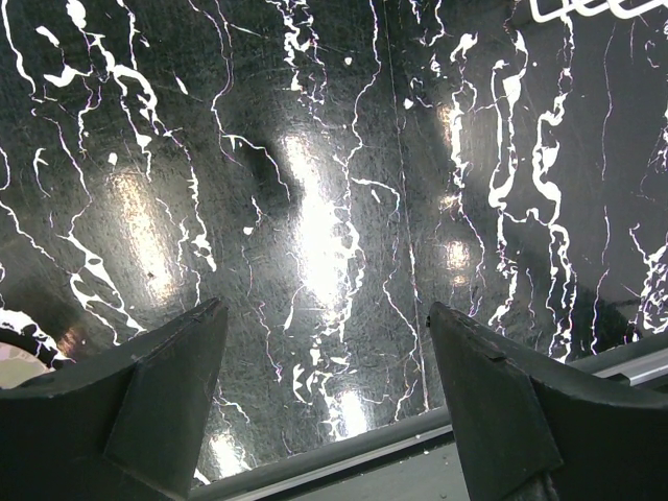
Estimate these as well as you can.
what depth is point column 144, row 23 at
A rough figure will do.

The z-distance from the camera to point column 144, row 23 is 22 cm.

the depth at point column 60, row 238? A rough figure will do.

The photo places point column 60, row 238 at a depth of 25 cm.

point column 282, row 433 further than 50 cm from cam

No

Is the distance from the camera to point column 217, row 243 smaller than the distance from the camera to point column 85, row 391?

No

